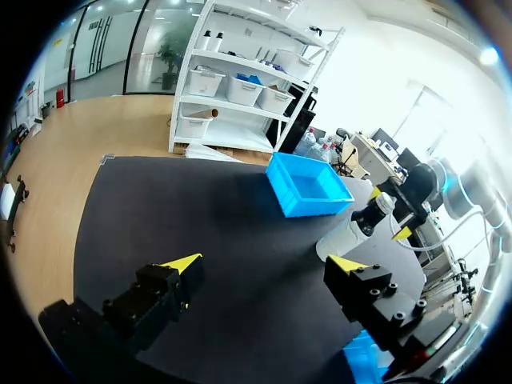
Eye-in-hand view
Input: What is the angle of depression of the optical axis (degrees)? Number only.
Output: 41
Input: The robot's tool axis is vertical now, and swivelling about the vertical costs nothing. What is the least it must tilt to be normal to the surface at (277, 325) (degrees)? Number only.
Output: 0
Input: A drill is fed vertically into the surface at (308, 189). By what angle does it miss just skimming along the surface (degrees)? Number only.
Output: 88
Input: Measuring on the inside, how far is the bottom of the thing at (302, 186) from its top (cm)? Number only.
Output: 7
